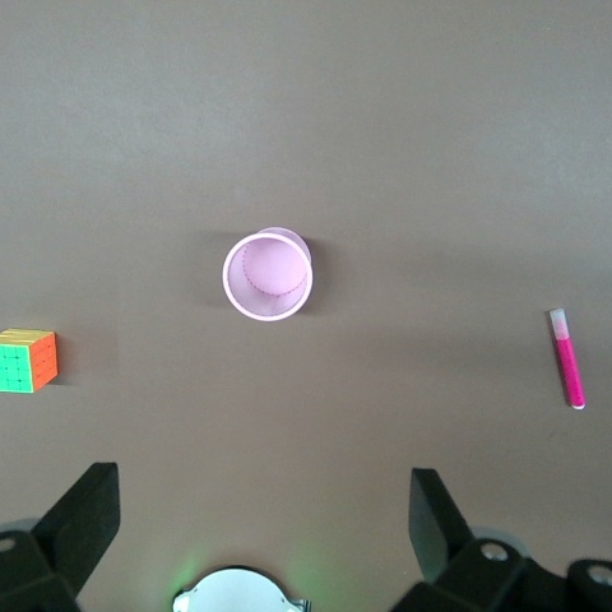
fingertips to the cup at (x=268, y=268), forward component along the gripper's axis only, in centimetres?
around 42.1 cm

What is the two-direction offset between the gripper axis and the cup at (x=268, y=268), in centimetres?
left 2.2 cm, then up 7.6 cm

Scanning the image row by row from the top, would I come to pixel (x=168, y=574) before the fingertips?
no

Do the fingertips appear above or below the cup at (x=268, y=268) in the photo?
below

